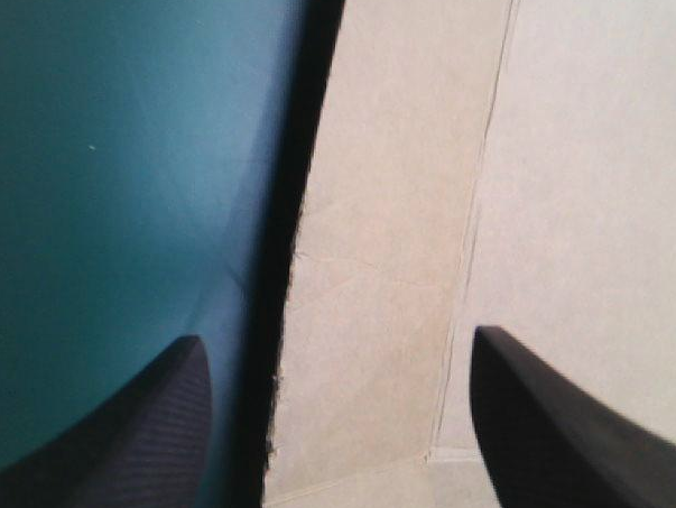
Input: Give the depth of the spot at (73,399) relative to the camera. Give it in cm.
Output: That's 22.2 centimetres.
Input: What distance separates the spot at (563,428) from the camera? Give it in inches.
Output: I'd estimate 3.1 inches.
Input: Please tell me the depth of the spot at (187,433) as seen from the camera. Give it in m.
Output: 0.105 metres.
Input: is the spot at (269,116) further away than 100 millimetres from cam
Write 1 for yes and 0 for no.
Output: 1
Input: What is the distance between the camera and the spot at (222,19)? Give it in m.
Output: I'd say 0.231 metres.
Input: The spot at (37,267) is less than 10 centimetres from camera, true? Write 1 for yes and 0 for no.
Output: 0
